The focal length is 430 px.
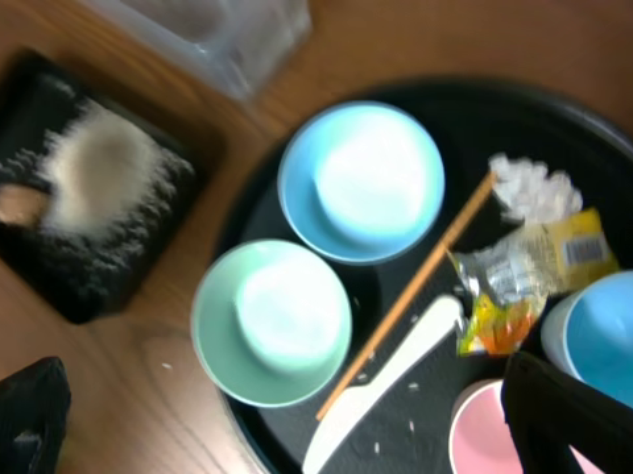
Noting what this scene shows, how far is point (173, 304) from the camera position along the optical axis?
1.257 ft

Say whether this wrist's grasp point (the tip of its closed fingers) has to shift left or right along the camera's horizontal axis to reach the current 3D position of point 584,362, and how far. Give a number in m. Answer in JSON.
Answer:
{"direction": "right", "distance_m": 0.166}

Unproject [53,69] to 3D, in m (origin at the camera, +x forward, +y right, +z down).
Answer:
(0.429, -0.278, -0.178)

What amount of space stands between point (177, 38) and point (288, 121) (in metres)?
0.122

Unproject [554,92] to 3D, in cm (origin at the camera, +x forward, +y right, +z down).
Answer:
(35.6, 19.1, -11.6)

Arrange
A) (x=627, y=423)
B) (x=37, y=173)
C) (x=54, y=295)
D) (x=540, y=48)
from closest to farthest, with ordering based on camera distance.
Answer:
(x=627, y=423) < (x=540, y=48) < (x=54, y=295) < (x=37, y=173)

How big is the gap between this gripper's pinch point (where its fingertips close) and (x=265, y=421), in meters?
0.279

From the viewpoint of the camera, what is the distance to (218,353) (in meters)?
0.339

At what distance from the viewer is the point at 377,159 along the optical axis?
36.4 cm

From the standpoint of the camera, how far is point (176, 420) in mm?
364

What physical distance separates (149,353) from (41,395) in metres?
0.321

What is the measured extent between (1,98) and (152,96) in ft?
0.560

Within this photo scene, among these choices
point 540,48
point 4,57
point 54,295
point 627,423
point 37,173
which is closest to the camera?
point 627,423

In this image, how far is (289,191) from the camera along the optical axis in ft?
1.134

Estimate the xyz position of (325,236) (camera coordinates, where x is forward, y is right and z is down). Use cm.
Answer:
(35.3, 0.6, 0.0)

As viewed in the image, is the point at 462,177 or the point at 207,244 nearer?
the point at 462,177

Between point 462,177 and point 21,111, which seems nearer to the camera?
point 462,177

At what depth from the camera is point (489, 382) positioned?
11.74 inches

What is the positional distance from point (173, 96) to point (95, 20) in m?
0.151

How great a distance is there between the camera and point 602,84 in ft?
1.150

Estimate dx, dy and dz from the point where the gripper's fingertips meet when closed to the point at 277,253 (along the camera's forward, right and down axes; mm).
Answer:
(245, -24, -21)

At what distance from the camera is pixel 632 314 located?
0.839 feet

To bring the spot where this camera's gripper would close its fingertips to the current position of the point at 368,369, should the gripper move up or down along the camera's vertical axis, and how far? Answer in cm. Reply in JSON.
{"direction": "down", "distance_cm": 6.9}

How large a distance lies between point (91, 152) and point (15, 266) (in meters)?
0.135

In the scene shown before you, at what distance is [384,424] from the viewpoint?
33.0 centimetres

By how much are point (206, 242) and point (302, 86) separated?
0.171m

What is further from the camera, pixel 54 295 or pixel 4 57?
pixel 4 57
